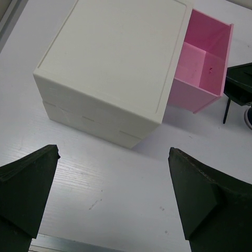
Q1. farther from camera: point (x=249, y=176) or point (x=64, y=71)? Answer in a sentence.
A1. It's point (x=249, y=176).

Q2. In this picture, how far from the camera is point (x=30, y=179)? Answer in mm. Tell me briefly.
A2. 105 mm.

Q3. What's the depth of point (x=127, y=66) in this frame? Answer in mm. Answer in a sentence.
A3. The camera is 272 mm from point (x=127, y=66).

Q4. Is point (x=53, y=23) farther from the camera than point (x=162, y=57), or is it the other way around? Answer in a sentence.
A4. Point (x=53, y=23) is further.

Q5. Range to point (x=155, y=16)? Answer in mm. Answer in a sentence.
A5. It's about 311 mm away.

Q6. Work out how far point (x=249, y=176) is from point (x=30, y=179). Answer in mm. Answer in a sentence.
A6. The distance is about 472 mm.

